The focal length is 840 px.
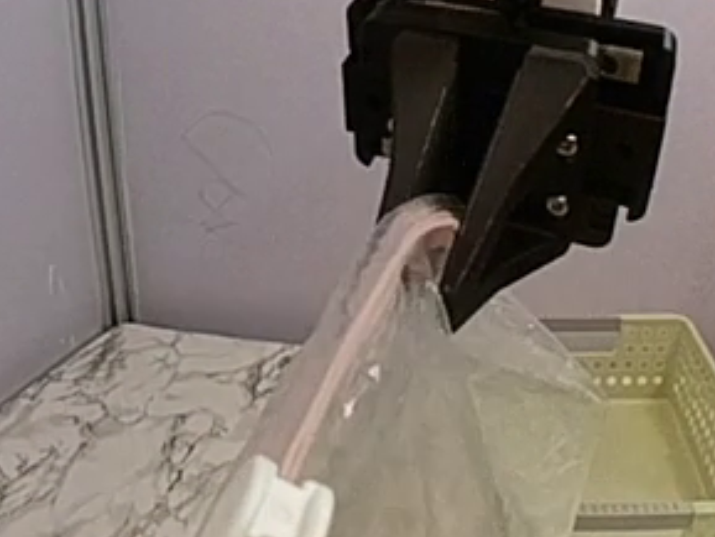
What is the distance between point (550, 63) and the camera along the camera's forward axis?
21.9 centimetres

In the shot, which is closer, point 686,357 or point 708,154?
point 686,357

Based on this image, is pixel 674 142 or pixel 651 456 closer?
pixel 651 456

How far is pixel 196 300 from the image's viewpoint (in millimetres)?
973

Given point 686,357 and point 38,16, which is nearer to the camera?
point 686,357

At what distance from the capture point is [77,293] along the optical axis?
92.0cm

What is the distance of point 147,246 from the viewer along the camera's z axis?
970mm

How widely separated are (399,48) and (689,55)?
0.602 m

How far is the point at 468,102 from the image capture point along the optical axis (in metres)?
0.234

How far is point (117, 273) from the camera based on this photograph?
978 mm

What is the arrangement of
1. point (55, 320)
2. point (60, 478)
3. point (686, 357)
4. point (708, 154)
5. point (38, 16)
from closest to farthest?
1. point (60, 478)
2. point (686, 357)
3. point (708, 154)
4. point (38, 16)
5. point (55, 320)

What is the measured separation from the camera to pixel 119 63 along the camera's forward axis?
0.904 metres

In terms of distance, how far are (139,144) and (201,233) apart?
0.126 meters

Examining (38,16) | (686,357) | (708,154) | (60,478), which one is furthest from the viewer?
(38,16)

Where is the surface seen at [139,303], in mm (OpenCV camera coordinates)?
(-265, 44, 999)

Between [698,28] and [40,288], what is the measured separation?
718 mm

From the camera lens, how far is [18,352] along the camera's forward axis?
0.819m

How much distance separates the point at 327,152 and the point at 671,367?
409 mm

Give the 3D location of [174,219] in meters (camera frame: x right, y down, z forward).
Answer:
(-0.212, -0.057, 0.950)

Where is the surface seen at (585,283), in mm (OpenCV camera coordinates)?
(233, 18, 839)

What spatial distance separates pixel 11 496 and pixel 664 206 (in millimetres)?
649

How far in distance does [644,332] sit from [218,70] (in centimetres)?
51.2

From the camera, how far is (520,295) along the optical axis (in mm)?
860
